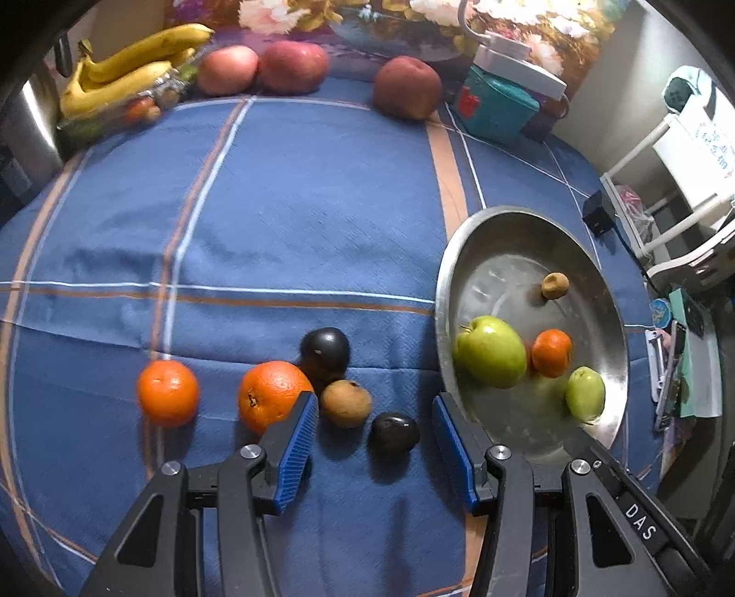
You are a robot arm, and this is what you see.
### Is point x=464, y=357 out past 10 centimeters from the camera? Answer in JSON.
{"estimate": true}

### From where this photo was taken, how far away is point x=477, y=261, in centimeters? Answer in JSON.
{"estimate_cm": 20.5}

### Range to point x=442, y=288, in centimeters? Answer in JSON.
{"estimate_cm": 15.7}

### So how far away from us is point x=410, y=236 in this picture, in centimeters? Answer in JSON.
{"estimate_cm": 19.8}

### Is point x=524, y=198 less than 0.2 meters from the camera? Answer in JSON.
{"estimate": false}

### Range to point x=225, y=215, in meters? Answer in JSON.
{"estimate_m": 0.170}

